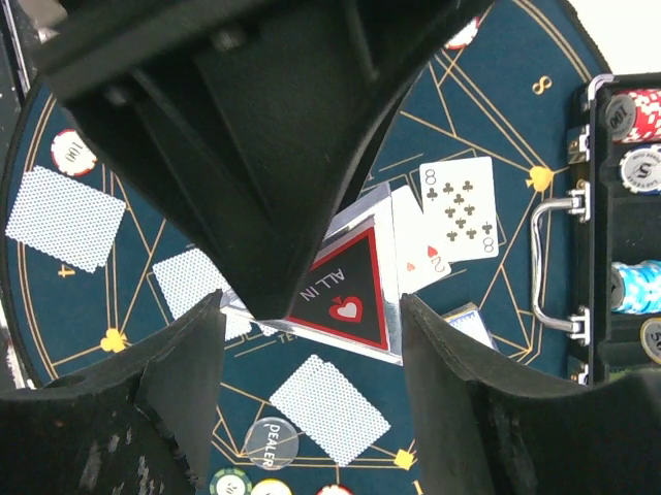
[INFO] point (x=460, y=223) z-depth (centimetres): 35.7
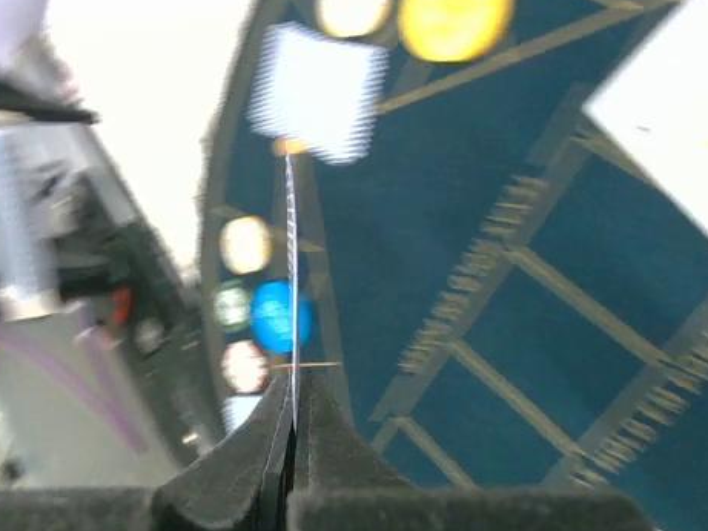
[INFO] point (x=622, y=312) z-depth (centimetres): 27.5
